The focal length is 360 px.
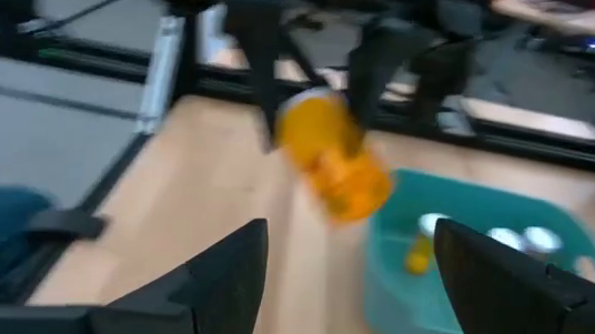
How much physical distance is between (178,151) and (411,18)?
314 mm

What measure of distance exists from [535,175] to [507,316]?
539 millimetres

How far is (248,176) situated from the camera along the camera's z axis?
41.6 centimetres

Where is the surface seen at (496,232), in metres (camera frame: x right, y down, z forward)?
(0.179, 0.059, 0.311)

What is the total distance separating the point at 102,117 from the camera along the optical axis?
1.83 meters

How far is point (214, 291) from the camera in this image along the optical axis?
2.61 inches

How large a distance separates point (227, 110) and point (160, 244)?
0.25 metres

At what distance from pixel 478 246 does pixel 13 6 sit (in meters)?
0.64

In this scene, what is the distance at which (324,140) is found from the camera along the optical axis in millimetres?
182

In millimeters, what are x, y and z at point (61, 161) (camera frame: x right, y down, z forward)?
(-985, -23, 1543)

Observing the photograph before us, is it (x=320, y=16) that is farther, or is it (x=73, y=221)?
(x=73, y=221)

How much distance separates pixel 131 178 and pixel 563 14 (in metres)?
2.57

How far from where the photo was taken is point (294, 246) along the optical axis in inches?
13.71

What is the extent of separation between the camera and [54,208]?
0.34 m

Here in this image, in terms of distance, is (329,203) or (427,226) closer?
(329,203)

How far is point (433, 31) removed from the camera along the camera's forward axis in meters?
0.20

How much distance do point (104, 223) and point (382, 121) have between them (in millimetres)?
378

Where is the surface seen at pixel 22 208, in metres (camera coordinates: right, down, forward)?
(-0.260, 0.039, 0.351)

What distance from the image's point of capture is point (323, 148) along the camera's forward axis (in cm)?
18.0

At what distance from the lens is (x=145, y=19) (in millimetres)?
2830

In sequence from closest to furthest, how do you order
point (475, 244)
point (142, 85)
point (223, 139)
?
point (475, 244) < point (223, 139) < point (142, 85)

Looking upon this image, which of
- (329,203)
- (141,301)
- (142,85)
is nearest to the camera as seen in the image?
(141,301)
